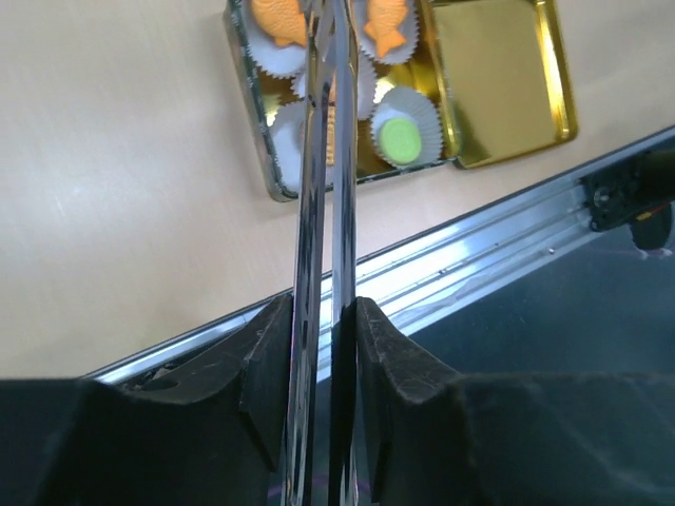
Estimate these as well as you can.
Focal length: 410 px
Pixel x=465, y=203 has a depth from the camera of 438 millimeters.
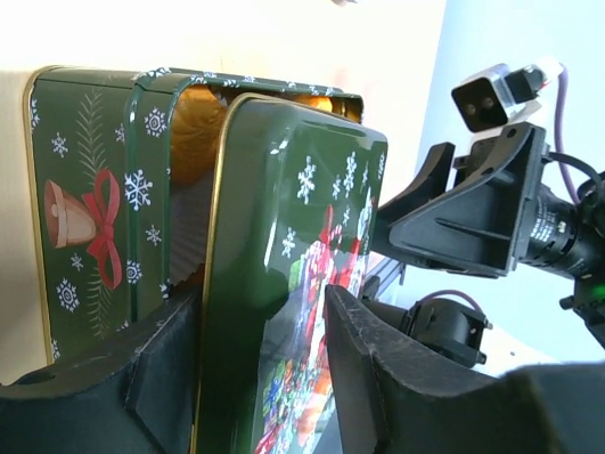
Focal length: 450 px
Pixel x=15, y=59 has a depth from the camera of 122 millimeters.
